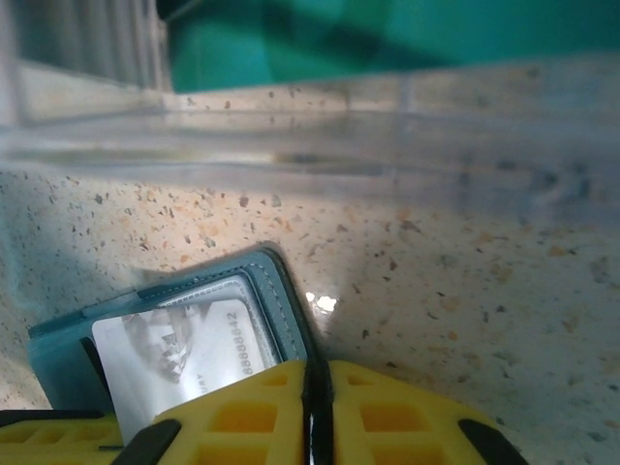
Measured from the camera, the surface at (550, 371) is 7.0 cm away.
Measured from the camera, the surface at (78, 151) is 12.2 cm away.
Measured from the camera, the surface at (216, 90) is 9.0 cm away.
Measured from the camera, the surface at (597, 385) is 6.7 cm away.
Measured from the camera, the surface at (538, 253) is 6.6 cm away.
